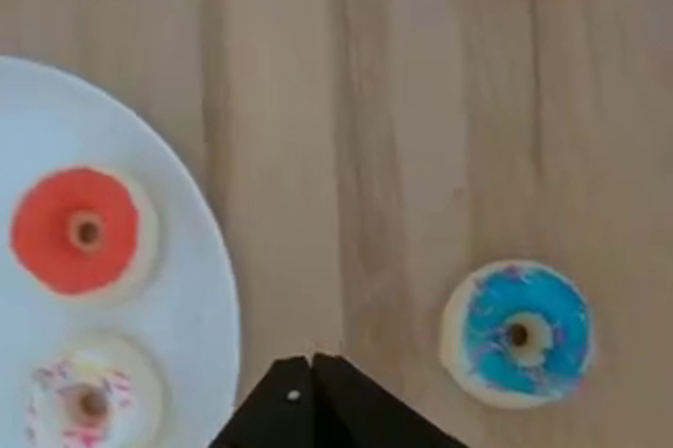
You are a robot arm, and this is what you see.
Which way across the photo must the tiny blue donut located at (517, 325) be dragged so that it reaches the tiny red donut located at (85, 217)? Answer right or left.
left
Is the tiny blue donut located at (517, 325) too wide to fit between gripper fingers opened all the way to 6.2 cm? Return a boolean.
false
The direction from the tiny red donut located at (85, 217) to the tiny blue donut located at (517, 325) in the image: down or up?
down
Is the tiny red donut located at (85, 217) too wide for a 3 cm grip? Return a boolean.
true
